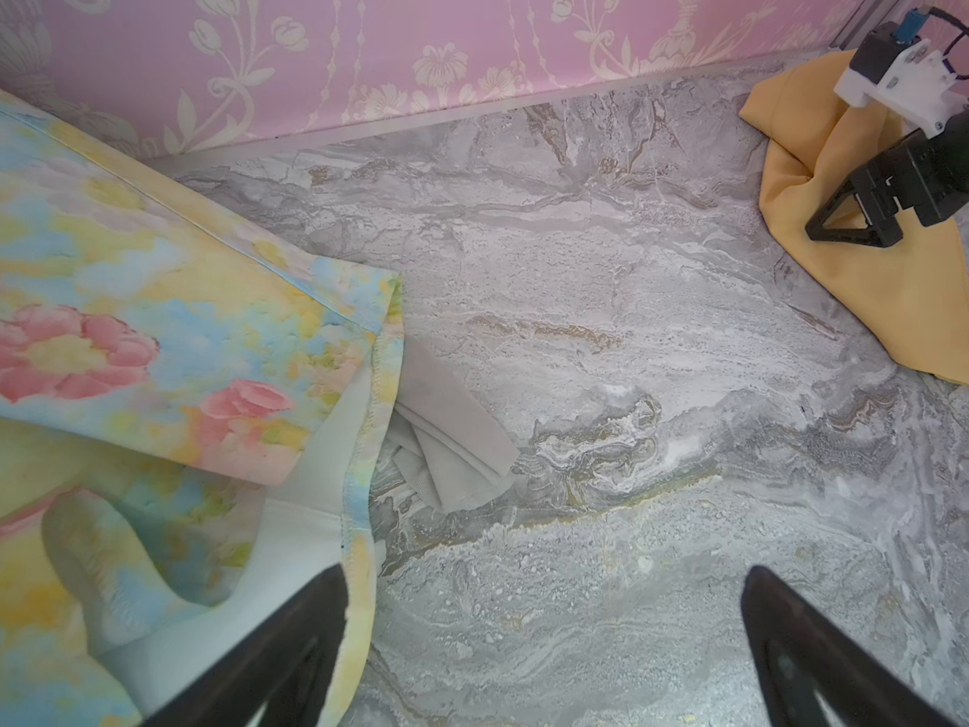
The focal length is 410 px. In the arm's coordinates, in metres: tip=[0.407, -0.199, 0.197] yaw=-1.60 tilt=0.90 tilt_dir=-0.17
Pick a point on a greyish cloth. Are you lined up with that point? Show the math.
Greyish cloth: at (453, 458)
Spot straight below the gripper: (489, 568)
Gap right in the image ≈ -0.027 m
Gap up in the image ≈ 0.060 m
Image right, in the arm's axes = (cos(yaw), sin(yaw)) = (cos(-1.60), sin(-1.60)) = (-0.029, -1.000)
Image up, in the arm's axes = (-sin(yaw), cos(yaw)) = (1.000, -0.029)
Move = gap right × image right + gap up × image up = -0.027 × (-0.029, -1.000) + 0.060 × (1.000, -0.029) = (0.061, 0.025) m
Target = tip + move = (0.407, -0.199) + (0.061, 0.025) = (0.468, -0.174) m
Length of the move = √(0.061² + 0.025²) = 0.066 m
Lined up (within 0.02 m)? 0.066 ≥ 0.02, so no
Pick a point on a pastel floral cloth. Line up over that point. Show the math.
Pastel floral cloth: at (171, 344)
Spot straight below the gripper: (489, 568)
Gap right in the image ≈ -0.152 m
Gap up in the image ≈ 0.090 m
Image right, in the arm's axes = (cos(yaw), sin(yaw)) = (cos(-1.60), sin(-1.60)) = (-0.029, -1.000)
Image up, in the arm's axes = (-sin(yaw), cos(yaw)) = (1.000, -0.029)
Move = gap right × image right + gap up × image up = -0.152 × (-0.029, -1.000) + 0.090 × (1.000, -0.029) = (0.094, 0.149) m
Target = tip + move = (0.407, -0.199) + (0.094, 0.149) = (0.501, -0.050) m
Length of the move = √(0.094² + 0.149²) = 0.176 m
Lined up to begin with (within 0.02 m)? 0.176 ≥ 0.02, so no
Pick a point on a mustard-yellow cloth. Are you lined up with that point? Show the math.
Mustard-yellow cloth: at (902, 286)
Spot straight below the gripper: (489, 568)
Gap right in the image ≈ 0.361 m
Gap up in the image ≈ 0.212 m
Image right, in the arm's axes = (cos(yaw), sin(yaw)) = (cos(-1.60), sin(-1.60)) = (-0.029, -1.000)
Image up, in the arm's axes = (-sin(yaw), cos(yaw)) = (1.000, -0.029)
Move = gap right × image right + gap up × image up = 0.361 × (-0.029, -1.000) + 0.212 × (1.000, -0.029) = (0.202, -0.367) m
Target = tip + move = (0.407, -0.199) + (0.202, -0.367) = (0.609, -0.566) m
Length of the move = √(0.202² + (-0.367)²) = 0.419 m
Lined up (within 0.02 m)? 0.419 ≥ 0.02, so no
